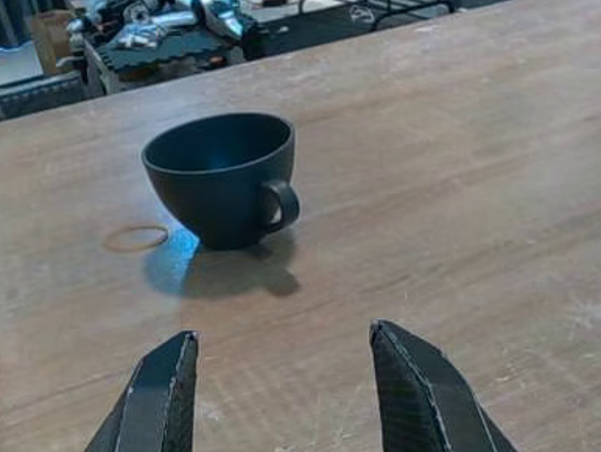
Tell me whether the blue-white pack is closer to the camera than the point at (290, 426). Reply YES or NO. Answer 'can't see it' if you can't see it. can't see it
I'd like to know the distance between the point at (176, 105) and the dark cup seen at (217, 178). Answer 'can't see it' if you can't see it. 35.4 centimeters
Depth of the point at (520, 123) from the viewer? 53.1 centimeters
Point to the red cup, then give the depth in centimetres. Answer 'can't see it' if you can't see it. can't see it
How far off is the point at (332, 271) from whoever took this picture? 36.9 centimeters
